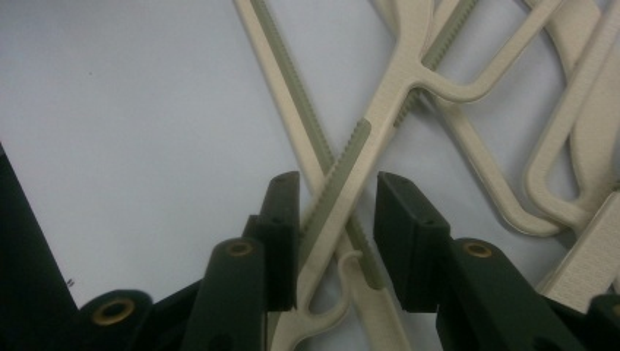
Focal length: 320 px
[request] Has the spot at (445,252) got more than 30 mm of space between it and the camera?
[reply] Yes
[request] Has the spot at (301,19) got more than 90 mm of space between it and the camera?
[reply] Yes
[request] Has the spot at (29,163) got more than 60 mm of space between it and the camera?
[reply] Yes
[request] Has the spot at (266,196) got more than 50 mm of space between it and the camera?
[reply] Yes
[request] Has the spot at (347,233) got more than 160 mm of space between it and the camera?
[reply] No
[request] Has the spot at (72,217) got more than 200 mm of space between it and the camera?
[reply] No
